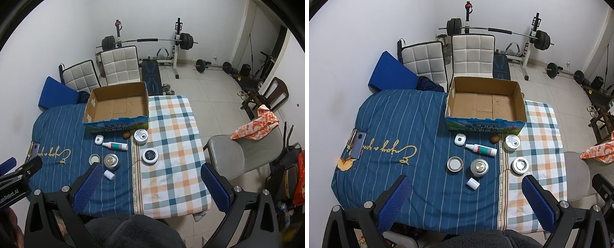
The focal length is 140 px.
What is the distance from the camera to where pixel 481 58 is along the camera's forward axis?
3.793 ft

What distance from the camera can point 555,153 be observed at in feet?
1.71

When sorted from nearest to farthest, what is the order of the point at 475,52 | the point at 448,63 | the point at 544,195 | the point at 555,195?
the point at 544,195 → the point at 555,195 → the point at 475,52 → the point at 448,63

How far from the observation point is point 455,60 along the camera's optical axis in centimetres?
118.7

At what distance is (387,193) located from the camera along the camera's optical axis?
0.260 ft

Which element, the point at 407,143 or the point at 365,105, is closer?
the point at 407,143

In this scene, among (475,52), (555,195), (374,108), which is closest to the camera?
(555,195)

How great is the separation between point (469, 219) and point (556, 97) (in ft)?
6.86

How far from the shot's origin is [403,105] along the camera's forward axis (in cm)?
68.1

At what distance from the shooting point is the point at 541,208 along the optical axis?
6.7 centimetres

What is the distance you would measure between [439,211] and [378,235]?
1.523 feet

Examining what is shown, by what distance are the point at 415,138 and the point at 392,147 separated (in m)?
0.12

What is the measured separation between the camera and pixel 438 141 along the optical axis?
57.8cm

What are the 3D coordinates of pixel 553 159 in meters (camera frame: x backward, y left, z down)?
(-0.509, -0.429, 0.154)

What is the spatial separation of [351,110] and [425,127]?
47.6cm

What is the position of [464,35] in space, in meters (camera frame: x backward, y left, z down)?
(-0.999, -0.020, -0.778)

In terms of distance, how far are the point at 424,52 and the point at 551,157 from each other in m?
1.16

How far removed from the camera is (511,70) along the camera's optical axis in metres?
1.99

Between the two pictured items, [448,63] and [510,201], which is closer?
[510,201]

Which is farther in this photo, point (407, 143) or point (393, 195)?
point (407, 143)

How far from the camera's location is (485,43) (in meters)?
1.04

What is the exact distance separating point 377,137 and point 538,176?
780mm

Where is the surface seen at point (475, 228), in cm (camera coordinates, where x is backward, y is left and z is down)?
(-37.6, -4.8, 37.0)
